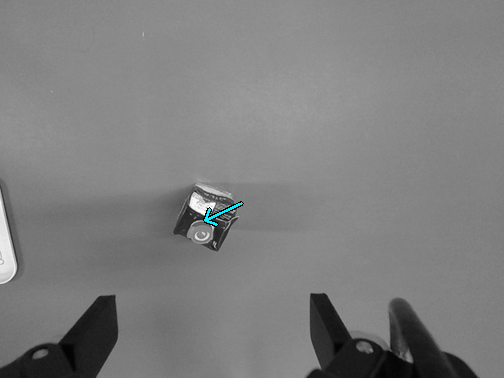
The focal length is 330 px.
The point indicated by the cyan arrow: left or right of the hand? Left.
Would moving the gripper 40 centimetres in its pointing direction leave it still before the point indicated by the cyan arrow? No.
